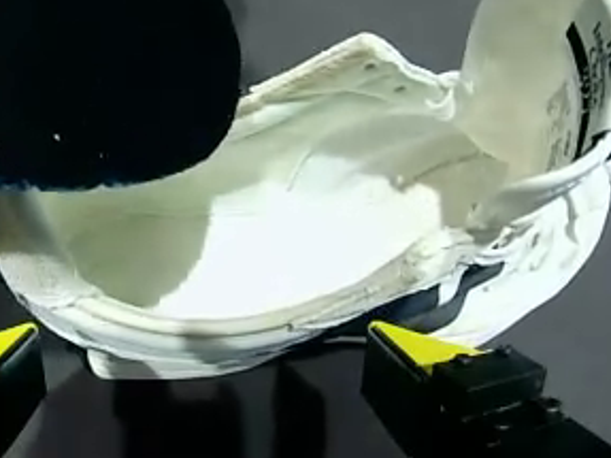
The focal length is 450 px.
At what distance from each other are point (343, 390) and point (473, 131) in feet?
0.416

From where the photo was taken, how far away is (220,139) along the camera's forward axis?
3.86 inches

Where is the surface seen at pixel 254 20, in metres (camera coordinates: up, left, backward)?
(0.137, 0.030, -0.275)

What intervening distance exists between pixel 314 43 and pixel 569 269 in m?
0.204

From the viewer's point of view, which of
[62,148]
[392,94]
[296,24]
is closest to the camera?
[62,148]

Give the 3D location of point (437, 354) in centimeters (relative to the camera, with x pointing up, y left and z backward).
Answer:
(-2.8, -3.0, -9.4)

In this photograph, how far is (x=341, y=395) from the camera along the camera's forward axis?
0.668 feet

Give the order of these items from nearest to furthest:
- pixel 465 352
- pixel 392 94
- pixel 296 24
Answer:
1. pixel 465 352
2. pixel 392 94
3. pixel 296 24

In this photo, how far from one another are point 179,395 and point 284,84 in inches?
5.59

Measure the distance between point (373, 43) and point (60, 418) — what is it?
0.200 m

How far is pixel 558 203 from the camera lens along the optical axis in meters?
0.177

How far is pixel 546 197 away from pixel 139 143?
0.084 m

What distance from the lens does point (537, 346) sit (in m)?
0.228

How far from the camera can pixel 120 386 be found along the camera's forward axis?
0.186 meters

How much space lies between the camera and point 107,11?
0.066m

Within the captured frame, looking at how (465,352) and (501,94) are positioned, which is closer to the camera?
(465,352)

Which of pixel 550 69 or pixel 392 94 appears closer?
pixel 550 69

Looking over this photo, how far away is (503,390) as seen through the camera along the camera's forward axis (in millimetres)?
77

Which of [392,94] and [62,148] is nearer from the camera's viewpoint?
[62,148]

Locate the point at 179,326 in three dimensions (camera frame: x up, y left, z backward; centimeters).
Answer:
(-2.8, 3.4, -11.9)

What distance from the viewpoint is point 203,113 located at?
3.58 inches

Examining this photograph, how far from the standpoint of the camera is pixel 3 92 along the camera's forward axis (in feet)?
0.168
